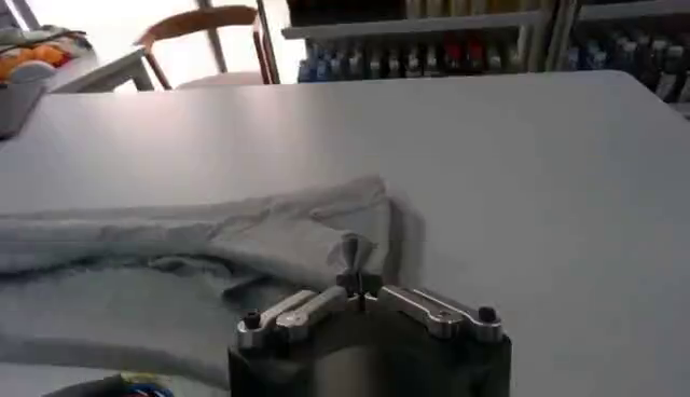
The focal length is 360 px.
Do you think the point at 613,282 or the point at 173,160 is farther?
the point at 173,160

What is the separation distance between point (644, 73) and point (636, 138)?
1.064m

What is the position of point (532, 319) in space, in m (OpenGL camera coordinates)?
(0.135, -0.084, -0.261)

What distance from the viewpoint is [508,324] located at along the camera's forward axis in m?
0.261

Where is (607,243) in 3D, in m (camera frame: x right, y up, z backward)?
(0.225, -0.033, -0.308)

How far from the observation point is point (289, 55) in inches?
72.55

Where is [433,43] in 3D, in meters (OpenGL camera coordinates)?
(0.338, 0.644, -1.419)

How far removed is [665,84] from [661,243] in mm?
1282

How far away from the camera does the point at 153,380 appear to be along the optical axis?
0.262 metres

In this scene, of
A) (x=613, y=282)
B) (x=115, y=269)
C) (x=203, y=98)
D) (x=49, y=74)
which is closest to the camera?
(x=613, y=282)

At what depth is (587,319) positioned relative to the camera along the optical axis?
0.842 ft

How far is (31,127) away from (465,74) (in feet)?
4.078

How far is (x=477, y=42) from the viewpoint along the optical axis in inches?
52.20

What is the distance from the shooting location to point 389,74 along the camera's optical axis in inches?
52.93

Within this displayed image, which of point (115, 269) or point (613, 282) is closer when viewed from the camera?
point (613, 282)

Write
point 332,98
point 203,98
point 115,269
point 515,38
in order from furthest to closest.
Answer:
point 515,38 → point 203,98 → point 332,98 → point 115,269

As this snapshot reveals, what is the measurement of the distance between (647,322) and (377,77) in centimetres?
125.0

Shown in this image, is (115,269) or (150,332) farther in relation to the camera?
(115,269)

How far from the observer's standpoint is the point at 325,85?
665 millimetres

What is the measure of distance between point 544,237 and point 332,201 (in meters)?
0.204

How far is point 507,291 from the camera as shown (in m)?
0.282

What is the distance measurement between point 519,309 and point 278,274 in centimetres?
19.3

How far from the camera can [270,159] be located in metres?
0.477
